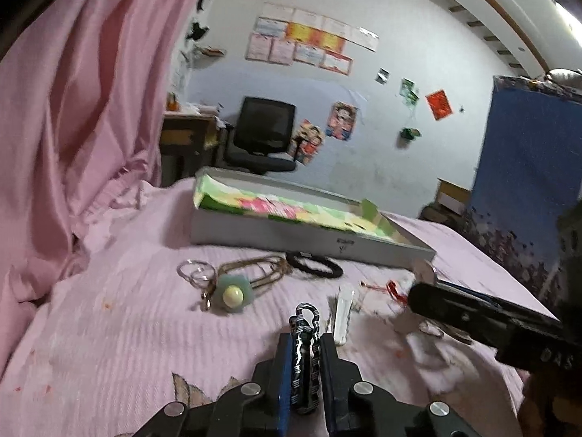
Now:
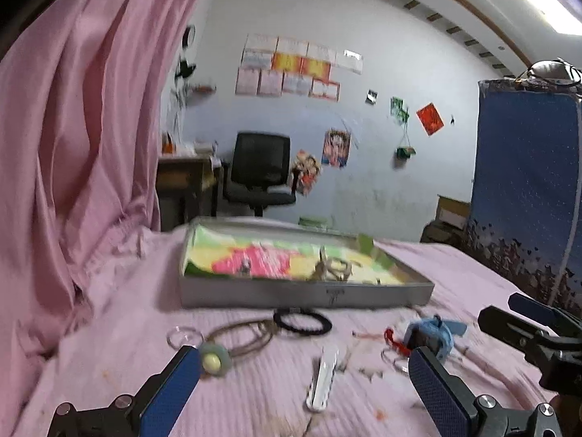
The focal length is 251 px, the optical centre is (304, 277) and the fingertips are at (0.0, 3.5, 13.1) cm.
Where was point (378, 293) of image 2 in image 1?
[384, 249]
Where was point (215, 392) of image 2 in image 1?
[233, 320]
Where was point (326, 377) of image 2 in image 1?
[344, 313]
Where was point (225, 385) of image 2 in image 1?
[242, 314]
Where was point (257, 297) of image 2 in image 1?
[269, 240]
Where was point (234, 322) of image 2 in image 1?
[247, 258]
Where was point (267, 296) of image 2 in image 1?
[278, 239]
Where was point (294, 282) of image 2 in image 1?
[308, 225]
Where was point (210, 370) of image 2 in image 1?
[230, 303]
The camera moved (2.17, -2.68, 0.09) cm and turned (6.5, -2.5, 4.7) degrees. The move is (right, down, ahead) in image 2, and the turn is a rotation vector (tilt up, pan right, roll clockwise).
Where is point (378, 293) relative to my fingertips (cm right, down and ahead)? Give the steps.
Same point in image 1: (384, 249)
Lens distortion: small
Without the rotation = (384, 249) rotated by (-6.5, 2.5, -4.7) degrees = (394, 270)
Shift in y = 270 - 293 = -23 px
Pixels from centre = 270 - 277 = -7 px
Depth = (focal length * move down - pixels from centre * move ahead) / shift = (251 * (-2.68) - (-7) * 0.09) / (-23) = (-672.68 - (-0.63)) / (-23) = -672.05 / (-23) = 29.2 cm
Right of the camera: about 8.8 cm
Down from the camera: about 1.9 cm
Offset = (right, down, depth) - fingertips = (8.8, 1.9, 29.2) - (0.0, 3.5, 13.1) = (8.8, -1.6, 16.1) cm
Between the fingers? no
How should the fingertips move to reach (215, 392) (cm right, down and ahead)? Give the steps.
Same point in image 1: (233, 320)
Lens distortion: too large to triangulate
Depth by eye: about 13.3 cm
Right of the camera: about -5.4 cm
Down from the camera: about 6.9 cm
Offset = (right, down, depth) - fingertips = (-5.4, 6.9, 13.3) - (0.0, 3.5, 13.1) = (-5.4, 3.4, 0.2) cm
Between the fingers? no
